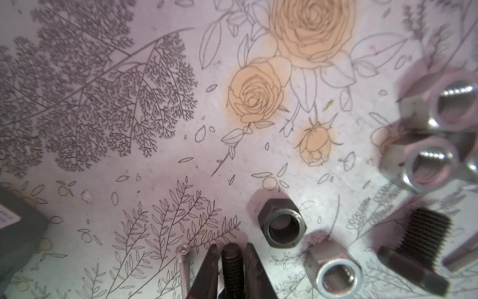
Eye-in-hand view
Looking through the camera, which side of the thin silver screw at (184, 269) does the dark hex nut at (283, 225) sit on, left or right?
right
From the camera's view, would pushing the dark hex nut at (283, 225) on its left side make it slide toward the thin silver screw at (184, 269)?
no
